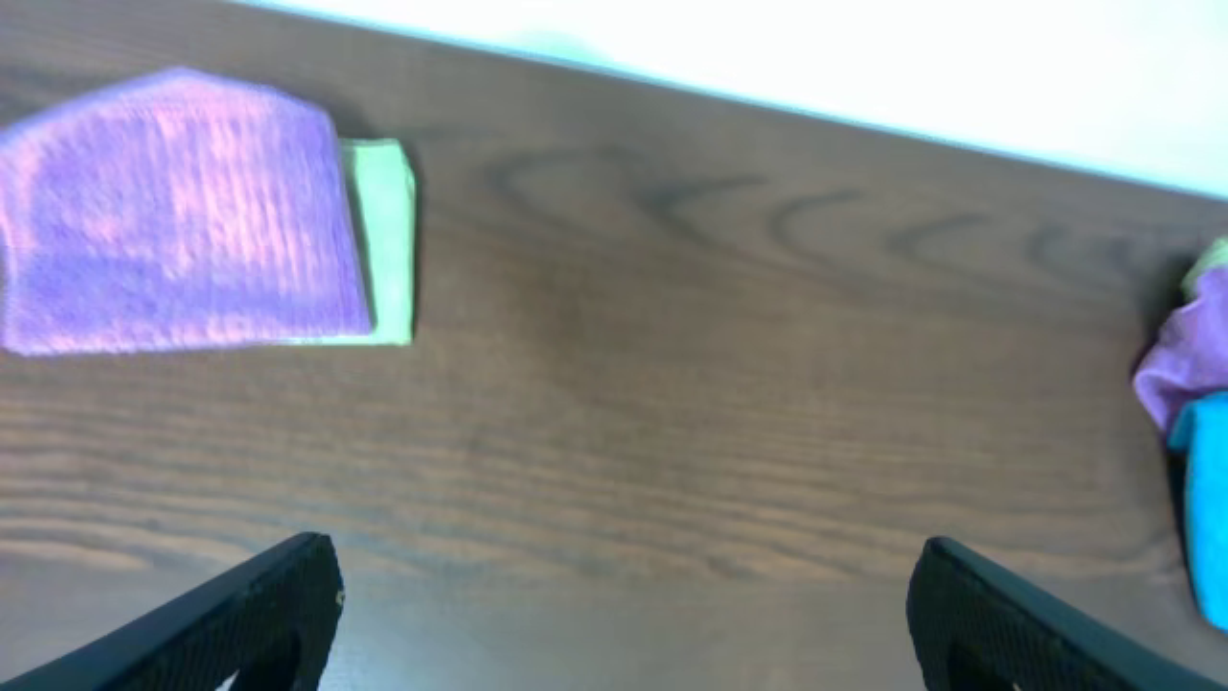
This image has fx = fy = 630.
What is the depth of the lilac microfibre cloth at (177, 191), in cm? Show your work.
Real size ≈ 14.2 cm
Endpoints: (171, 70), (187, 347)
Size in the image = √((187 − 171)² + (347 − 70)²) = 277 px
Depth = focal length × real size ÷ size in the image = 630 × 14.2 ÷ 277 = 32.3 cm
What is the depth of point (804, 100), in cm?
50.2
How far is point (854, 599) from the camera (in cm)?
40.1
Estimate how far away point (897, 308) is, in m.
0.469
